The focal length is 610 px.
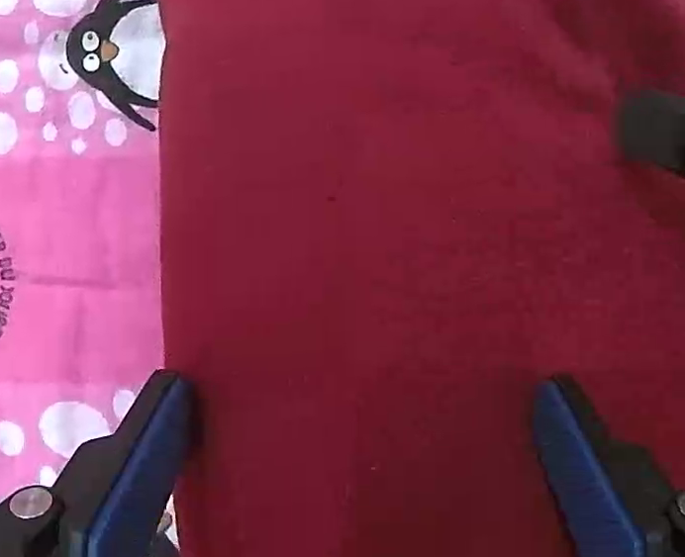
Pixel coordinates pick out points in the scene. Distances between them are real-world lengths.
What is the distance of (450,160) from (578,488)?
7.3cm

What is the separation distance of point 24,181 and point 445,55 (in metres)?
0.13

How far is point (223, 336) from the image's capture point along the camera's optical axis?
11.8 centimetres

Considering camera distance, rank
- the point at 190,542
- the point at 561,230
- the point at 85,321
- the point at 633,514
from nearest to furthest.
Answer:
the point at 633,514
the point at 190,542
the point at 561,230
the point at 85,321

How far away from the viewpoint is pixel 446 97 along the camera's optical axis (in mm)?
132

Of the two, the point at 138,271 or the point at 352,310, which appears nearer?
the point at 352,310

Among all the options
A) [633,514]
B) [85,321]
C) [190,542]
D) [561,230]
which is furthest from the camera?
[85,321]

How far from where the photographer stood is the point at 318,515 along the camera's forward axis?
10.6 centimetres

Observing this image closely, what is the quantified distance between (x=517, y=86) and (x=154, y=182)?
0.11 meters

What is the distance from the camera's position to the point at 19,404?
0.15 metres

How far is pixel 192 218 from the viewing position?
126mm

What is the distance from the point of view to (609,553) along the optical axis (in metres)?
0.08

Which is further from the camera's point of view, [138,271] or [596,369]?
[138,271]

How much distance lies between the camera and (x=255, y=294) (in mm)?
118

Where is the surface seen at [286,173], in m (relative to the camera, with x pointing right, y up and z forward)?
(-0.011, 0.021, 0.123)

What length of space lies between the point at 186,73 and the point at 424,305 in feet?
0.25

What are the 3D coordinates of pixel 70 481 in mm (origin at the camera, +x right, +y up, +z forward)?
(-40, -30, 80)

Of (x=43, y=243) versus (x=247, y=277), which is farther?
(x=43, y=243)

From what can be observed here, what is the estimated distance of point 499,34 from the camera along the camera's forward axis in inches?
5.56

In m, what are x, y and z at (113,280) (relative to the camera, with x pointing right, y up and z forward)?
(-0.066, -0.001, 0.167)

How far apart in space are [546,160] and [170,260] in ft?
0.29

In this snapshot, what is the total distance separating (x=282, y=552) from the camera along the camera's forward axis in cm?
10.5

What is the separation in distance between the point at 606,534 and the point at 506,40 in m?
0.12
